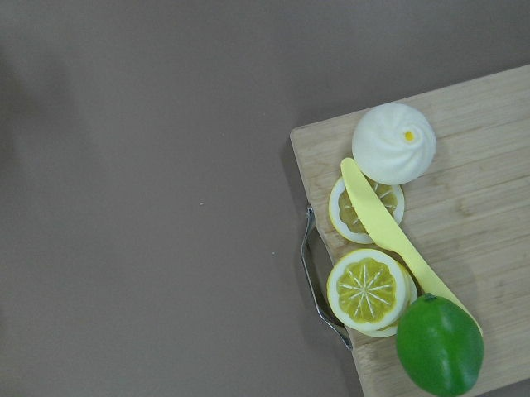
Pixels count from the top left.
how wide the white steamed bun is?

57 millimetres.

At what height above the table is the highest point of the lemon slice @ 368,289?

34 millimetres.

